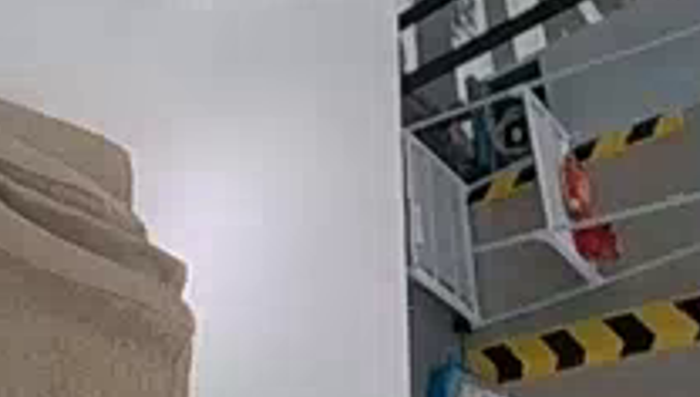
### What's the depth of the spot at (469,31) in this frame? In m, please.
3.72m.

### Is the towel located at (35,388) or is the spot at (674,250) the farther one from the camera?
The spot at (674,250).

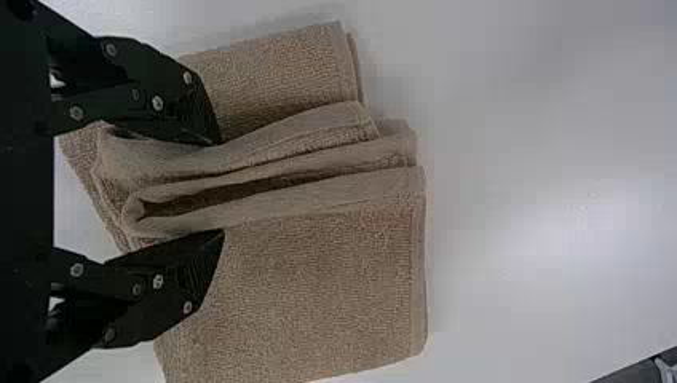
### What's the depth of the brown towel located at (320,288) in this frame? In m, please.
0.23m.

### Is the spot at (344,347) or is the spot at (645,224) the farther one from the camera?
The spot at (645,224).

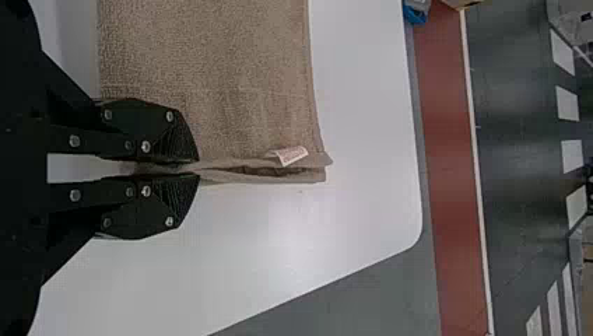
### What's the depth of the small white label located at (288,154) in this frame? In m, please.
0.27m.

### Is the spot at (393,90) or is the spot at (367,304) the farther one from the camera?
The spot at (367,304).

